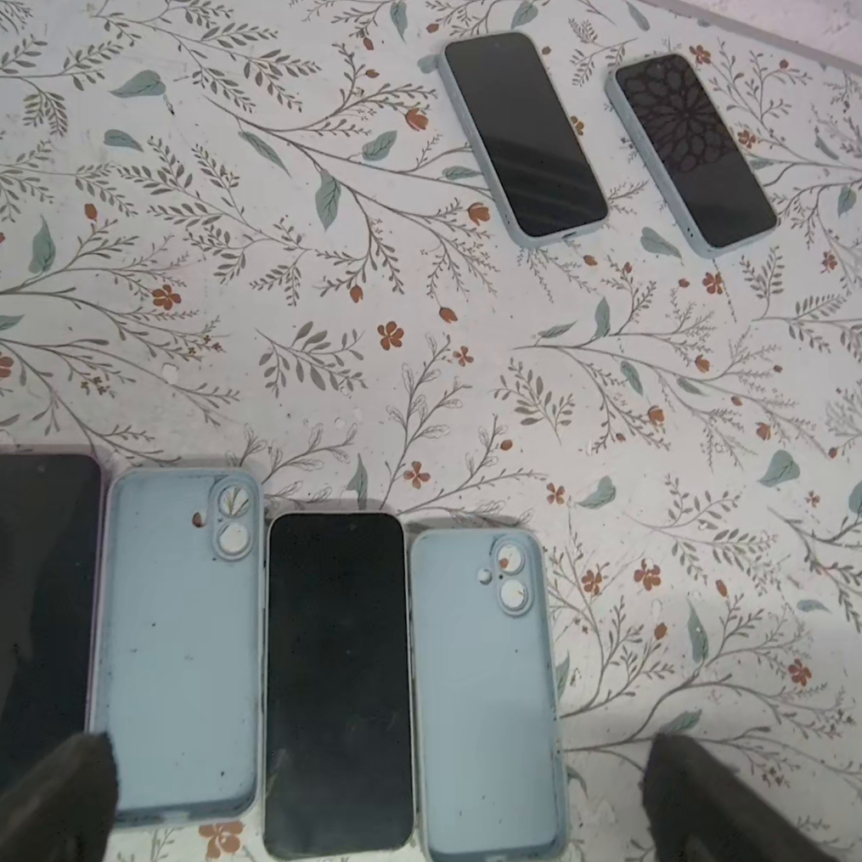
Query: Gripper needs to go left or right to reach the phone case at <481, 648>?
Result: right
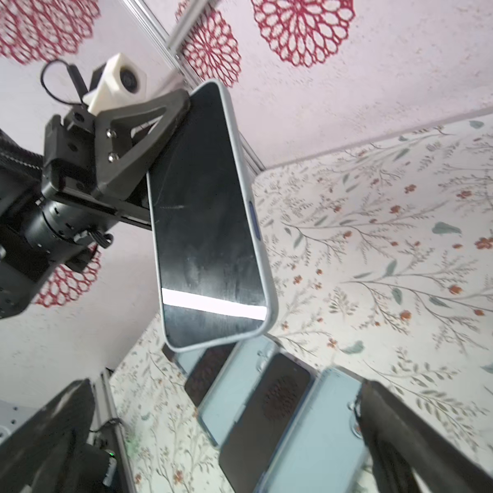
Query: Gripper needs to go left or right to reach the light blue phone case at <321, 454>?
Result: right
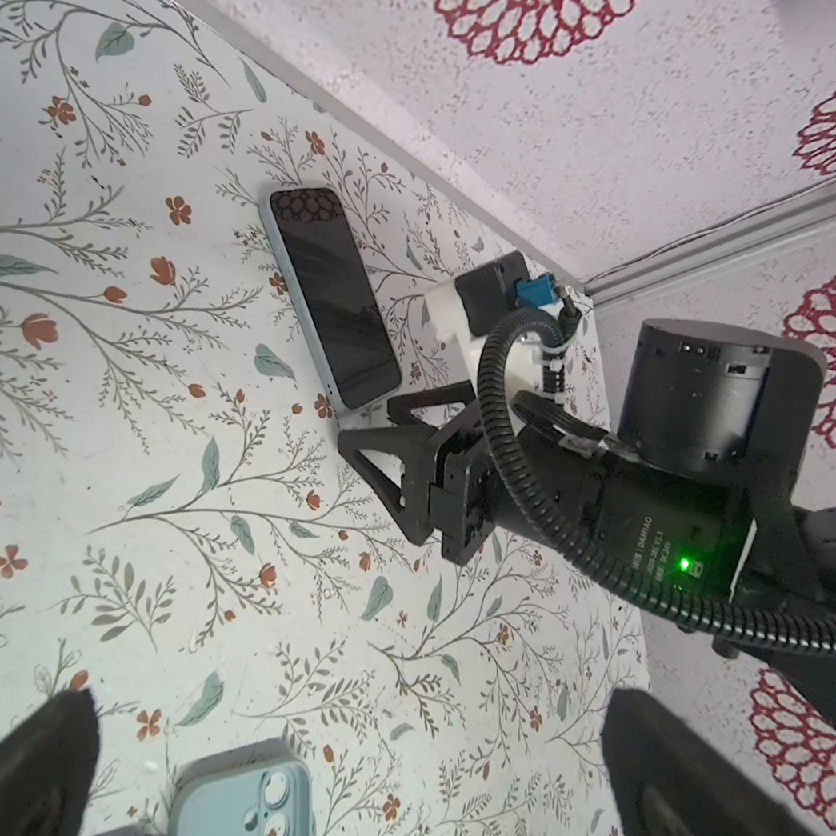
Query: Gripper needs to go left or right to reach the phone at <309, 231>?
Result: left
